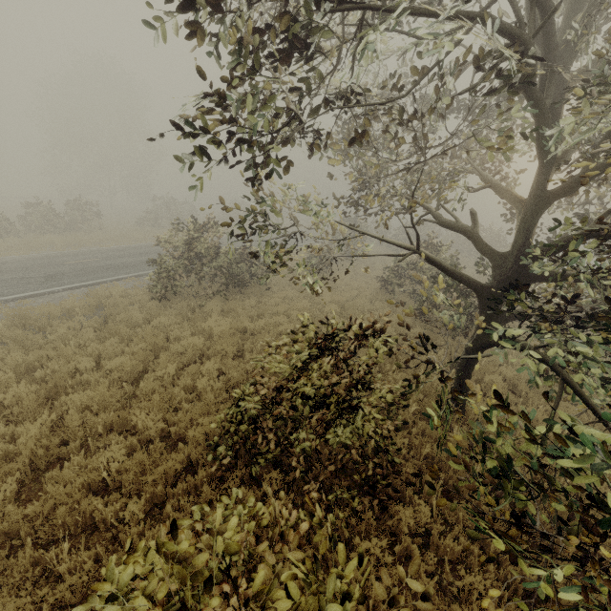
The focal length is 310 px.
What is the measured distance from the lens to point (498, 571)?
411cm

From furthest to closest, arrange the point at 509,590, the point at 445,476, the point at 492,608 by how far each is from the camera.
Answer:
the point at 445,476
the point at 509,590
the point at 492,608

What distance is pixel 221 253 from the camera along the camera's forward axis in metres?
12.9

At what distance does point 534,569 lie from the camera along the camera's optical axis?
2.83m

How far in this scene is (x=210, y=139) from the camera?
3.22m

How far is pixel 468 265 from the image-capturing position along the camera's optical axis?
87.4ft

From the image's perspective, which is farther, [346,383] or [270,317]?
[270,317]

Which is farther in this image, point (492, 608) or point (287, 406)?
point (287, 406)

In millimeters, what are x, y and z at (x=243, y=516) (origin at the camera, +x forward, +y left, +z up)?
(2600, 524, -1799)

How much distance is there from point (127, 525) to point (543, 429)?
5482 mm

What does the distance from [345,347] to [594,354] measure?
3.42 metres

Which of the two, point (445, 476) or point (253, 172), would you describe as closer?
point (253, 172)

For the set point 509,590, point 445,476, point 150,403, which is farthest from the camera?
point 150,403

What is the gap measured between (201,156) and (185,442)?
17.5 feet

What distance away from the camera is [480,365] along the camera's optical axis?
9477mm

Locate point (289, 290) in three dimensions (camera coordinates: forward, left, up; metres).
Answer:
(15.37, 0.79, 0.74)

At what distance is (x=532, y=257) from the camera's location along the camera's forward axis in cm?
538

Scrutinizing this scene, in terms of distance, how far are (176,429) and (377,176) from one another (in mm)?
7607

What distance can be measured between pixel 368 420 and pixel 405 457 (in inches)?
104

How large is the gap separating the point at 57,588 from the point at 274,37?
250 inches

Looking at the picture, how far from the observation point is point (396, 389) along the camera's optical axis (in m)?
4.54
